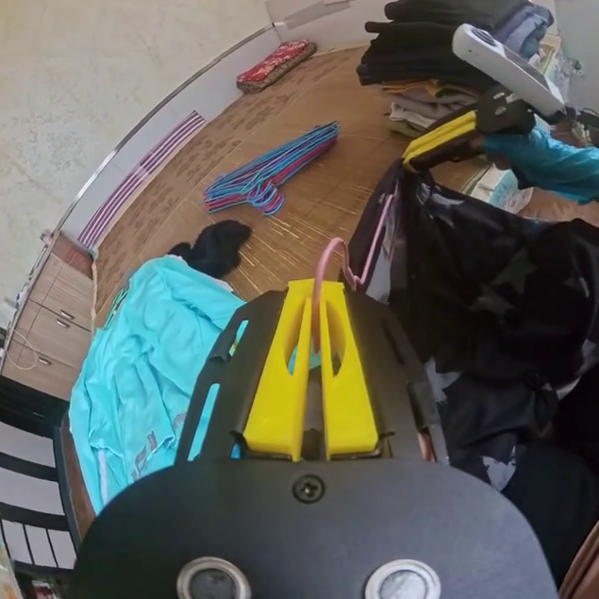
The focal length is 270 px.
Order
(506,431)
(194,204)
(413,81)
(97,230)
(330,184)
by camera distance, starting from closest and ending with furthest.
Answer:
(506,431) → (413,81) → (330,184) → (194,204) → (97,230)

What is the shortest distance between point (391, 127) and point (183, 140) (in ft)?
6.09

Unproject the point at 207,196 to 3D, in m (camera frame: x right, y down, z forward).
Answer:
(-0.328, -0.357, 0.870)

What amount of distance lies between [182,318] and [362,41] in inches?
77.13

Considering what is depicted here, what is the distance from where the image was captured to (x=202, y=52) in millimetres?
1471

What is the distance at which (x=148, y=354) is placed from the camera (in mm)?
587

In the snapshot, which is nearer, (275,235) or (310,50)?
(275,235)

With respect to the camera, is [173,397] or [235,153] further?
[235,153]

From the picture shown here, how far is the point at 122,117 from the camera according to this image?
145.3cm

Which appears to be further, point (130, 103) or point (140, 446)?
point (130, 103)

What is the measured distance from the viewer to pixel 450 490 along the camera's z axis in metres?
0.04

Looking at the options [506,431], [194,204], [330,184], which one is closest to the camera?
[506,431]

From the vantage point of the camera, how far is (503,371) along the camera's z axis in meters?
0.26

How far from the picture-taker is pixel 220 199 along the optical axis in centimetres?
84.0

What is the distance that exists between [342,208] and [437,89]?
33.8 cm

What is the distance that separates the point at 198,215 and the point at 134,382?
0.66 m

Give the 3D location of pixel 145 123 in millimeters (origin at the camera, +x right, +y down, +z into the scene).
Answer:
(-1215, -1317, 1576)

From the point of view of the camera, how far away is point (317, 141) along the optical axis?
27.33 inches

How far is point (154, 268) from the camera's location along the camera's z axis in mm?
643

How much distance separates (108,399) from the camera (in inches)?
23.44

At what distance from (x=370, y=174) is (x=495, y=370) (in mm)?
519

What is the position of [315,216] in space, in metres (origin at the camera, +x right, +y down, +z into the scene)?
(0.037, -0.198, 0.617)

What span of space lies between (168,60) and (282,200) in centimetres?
194.3
